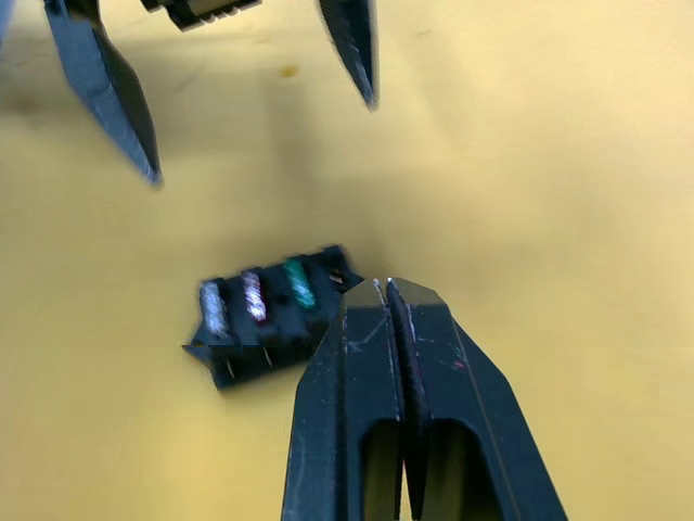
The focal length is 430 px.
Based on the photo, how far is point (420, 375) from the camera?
6.4cm

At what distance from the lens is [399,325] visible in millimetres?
75

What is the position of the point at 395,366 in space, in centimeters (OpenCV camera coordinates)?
(0.7, 1.7, 6.5)

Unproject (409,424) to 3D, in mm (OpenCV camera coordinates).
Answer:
(9, 25, 63)

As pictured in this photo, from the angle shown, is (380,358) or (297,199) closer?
(380,358)

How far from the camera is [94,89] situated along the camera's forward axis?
131 mm

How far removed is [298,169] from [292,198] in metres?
0.019

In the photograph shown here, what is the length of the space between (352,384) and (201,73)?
252 mm

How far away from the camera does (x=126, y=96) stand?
0.140 m

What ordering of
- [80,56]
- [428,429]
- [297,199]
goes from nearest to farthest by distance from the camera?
[428,429] < [80,56] < [297,199]

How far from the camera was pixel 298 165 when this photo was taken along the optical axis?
0.733 feet

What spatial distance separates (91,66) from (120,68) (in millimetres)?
13

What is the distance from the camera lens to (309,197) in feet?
0.693

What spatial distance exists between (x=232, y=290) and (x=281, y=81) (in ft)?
0.505

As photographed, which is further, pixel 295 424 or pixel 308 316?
pixel 308 316

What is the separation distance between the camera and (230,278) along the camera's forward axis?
0.538ft

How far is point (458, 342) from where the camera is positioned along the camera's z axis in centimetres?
7.0

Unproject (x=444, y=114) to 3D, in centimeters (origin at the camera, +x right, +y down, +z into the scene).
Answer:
(5.6, -8.2, 24.6)

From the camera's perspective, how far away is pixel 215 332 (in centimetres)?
15.2

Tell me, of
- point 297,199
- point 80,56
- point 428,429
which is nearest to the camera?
point 428,429

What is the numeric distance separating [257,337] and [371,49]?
10.6 cm

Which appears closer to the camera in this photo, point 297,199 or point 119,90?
point 119,90
